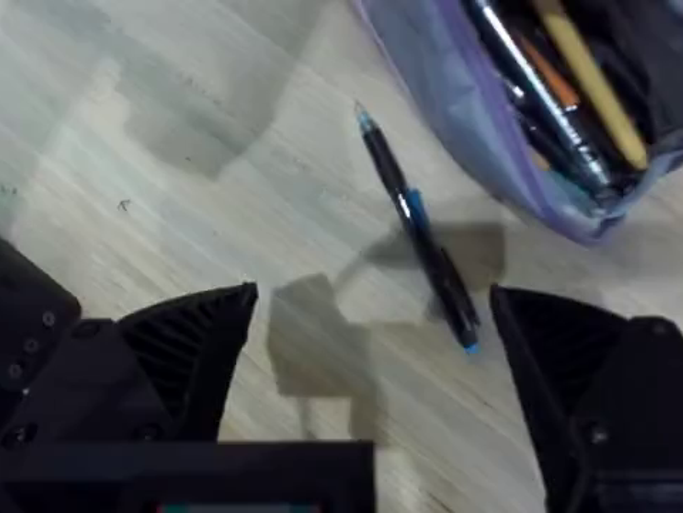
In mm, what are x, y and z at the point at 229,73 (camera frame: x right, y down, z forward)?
(-65, -106, 304)

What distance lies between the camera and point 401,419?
0.972ft

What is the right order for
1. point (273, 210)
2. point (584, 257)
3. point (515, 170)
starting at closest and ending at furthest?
1. point (515, 170)
2. point (584, 257)
3. point (273, 210)

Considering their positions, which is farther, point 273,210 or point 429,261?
point 273,210

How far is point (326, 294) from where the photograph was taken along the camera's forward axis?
30.1 centimetres

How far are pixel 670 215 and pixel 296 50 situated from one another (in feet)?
0.727

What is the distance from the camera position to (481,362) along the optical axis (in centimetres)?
28.6

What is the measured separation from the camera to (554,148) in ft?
0.799

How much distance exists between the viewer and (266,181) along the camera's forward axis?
30.4cm

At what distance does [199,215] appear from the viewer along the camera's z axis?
0.313m

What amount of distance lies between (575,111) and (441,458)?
19.7 cm

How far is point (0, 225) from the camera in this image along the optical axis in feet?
1.112

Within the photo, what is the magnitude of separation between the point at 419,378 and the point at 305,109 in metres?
0.166

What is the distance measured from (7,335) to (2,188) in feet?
0.301

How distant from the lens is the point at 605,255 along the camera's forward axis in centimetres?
26.9

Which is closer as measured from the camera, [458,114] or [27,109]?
[458,114]

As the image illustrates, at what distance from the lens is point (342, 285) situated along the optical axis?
11.75 inches

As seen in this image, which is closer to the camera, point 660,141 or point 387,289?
point 660,141

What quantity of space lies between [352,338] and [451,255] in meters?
0.074

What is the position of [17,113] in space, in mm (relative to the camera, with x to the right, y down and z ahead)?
(-200, -89, 332)

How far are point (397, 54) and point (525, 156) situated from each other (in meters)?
0.090

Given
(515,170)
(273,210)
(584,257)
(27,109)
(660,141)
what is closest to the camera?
(515,170)

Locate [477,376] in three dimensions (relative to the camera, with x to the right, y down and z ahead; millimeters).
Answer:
(75, 67, 286)
